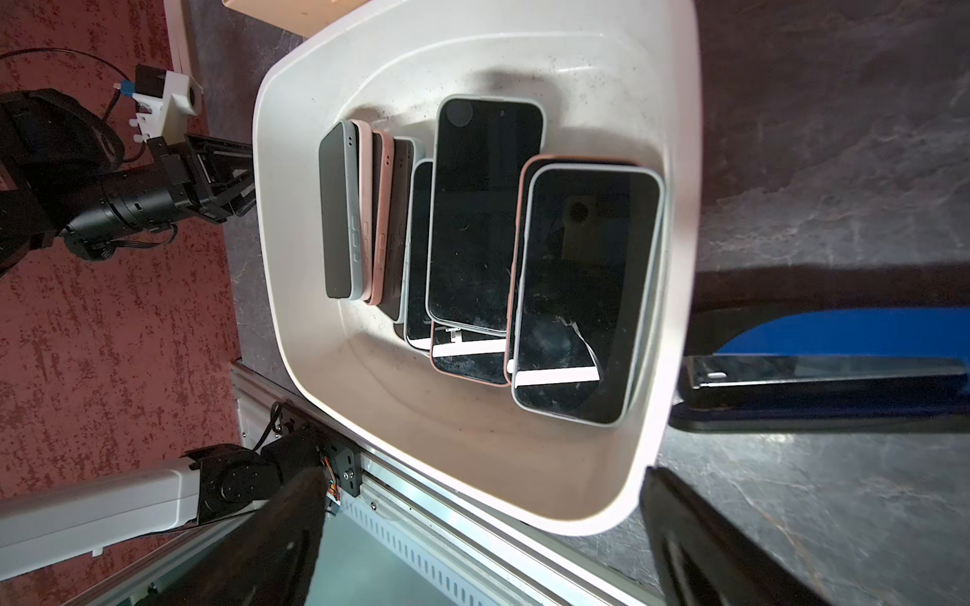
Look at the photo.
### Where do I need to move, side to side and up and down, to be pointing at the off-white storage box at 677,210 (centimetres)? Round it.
7 cm right / 6 cm up

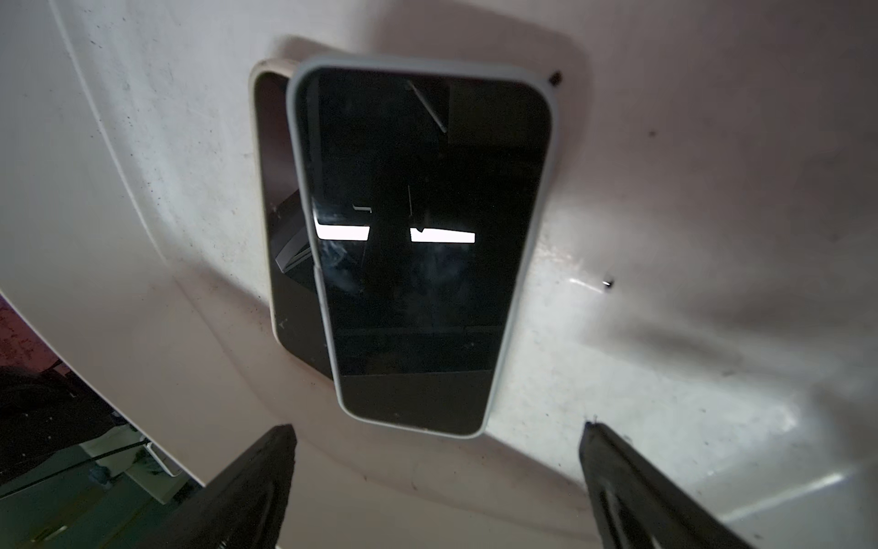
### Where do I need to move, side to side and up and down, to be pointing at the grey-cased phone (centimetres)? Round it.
1 cm left / 5 cm up

